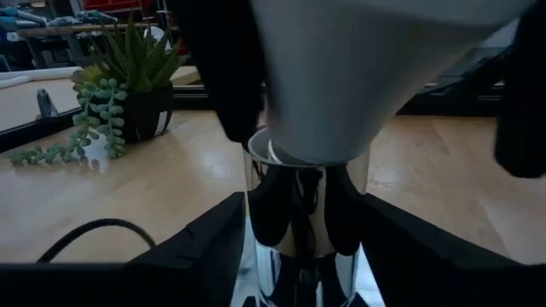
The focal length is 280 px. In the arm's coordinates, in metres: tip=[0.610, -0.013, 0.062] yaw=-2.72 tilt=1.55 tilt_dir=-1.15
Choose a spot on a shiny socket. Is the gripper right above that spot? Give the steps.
Shiny socket: at (304, 223)
Going straight down, the gripper lands at: (300, 293)
Offset right in the image ≈ -0.001 m
Offset up in the image ≈ -0.029 m, after correcting for the viewing angle (in raw pixels, the point is above the landing spot)
Image right, in the arm's axes = (cos(yaw), sin(yaw)) = (cos(-2.72), sin(-2.72)) = (-0.912, -0.409)
Image up, in the arm's axes = (-sin(yaw), cos(yaw)) = (0.409, -0.912)
Move = offset right × image right + offset up × image up = -0.001 × (-0.912, -0.409) + (-0.029) × (0.409, -0.912) = (-0.011, 0.027) m
Goal = tip + move = (0.610, -0.013) + (-0.011, 0.027) = (0.599, 0.014) m
Length of the move = √((-0.011)² + 0.027²) = 0.029 m
Lined up (within 0.02 m)? 0.029 ≥ 0.02, so no
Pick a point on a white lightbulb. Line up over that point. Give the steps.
White lightbulb: at (358, 77)
Going straight down, the gripper lands at: (300, 293)
Offset right in the image ≈ 0.008 m
Offset up in the image ≈ -0.044 m, after correcting for the viewing angle (in raw pixels, the point is above the landing spot)
Image right, in the arm's axes = (cos(yaw), sin(yaw)) = (cos(-2.72), sin(-2.72)) = (-0.912, -0.409)
Image up, in the arm's axes = (-sin(yaw), cos(yaw)) = (0.409, -0.912)
Move = offset right × image right + offset up × image up = 0.008 × (-0.912, -0.409) + (-0.044) × (0.409, -0.912) = (-0.025, 0.037) m
Goal = tip + move = (0.610, -0.013) + (-0.025, 0.037) = (0.585, 0.024) m
Length of the move = √((-0.025)² + 0.037²) = 0.045 m
Lined up before moving (within 0.02 m)? 0.045 ≥ 0.02, so no
